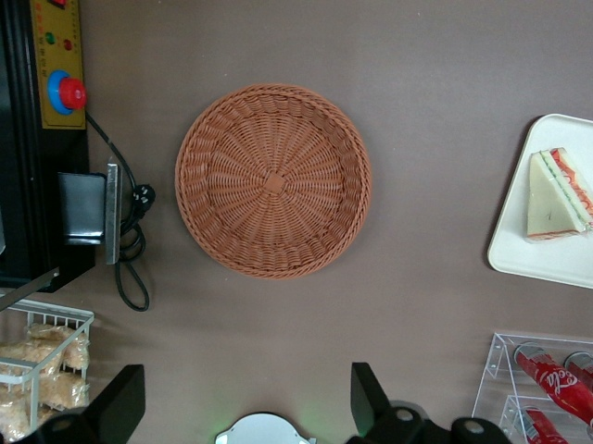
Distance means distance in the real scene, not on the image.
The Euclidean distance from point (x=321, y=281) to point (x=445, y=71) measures 38.8 centimetres.
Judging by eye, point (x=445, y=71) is 54.1 centimetres from the camera.
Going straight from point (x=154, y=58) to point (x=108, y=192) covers 21.4 centimetres.
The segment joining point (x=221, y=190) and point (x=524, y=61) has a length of 50.2 centimetres.
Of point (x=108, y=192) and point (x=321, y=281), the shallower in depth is point (x=108, y=192).
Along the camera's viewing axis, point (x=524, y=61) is 53.7 centimetres out.
